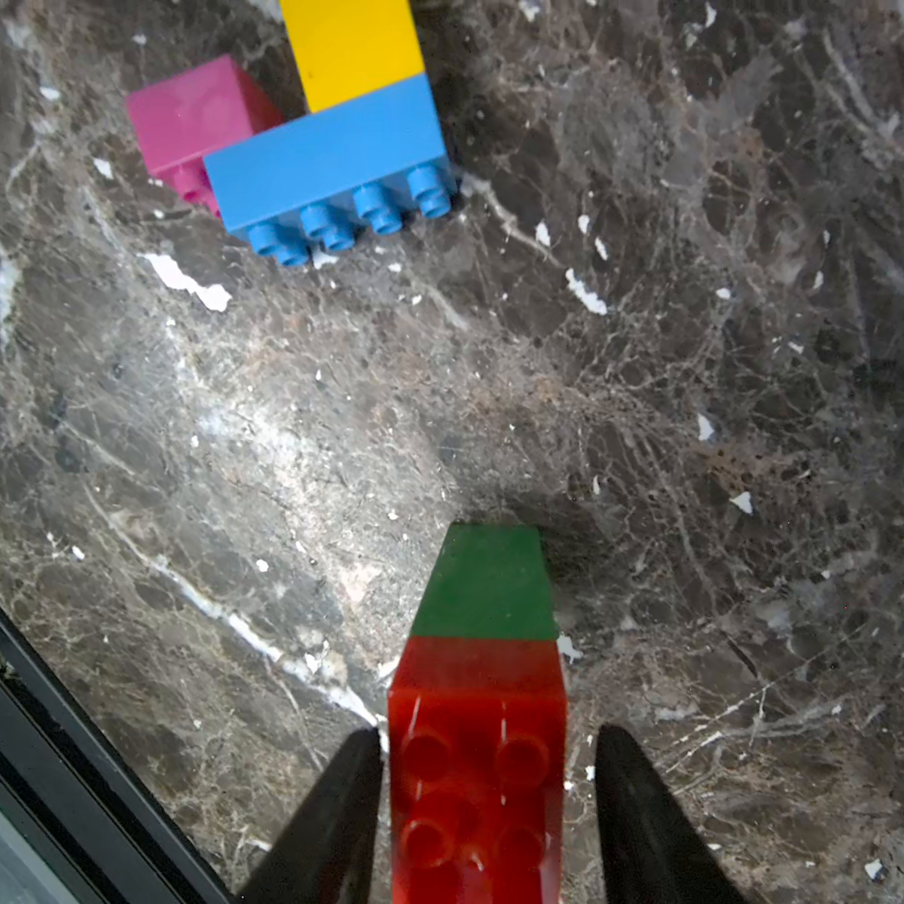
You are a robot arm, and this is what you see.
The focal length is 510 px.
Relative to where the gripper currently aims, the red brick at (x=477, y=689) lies 0.1 cm to the left and 1.5 cm up.
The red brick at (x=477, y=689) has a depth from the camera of 9.0 cm.
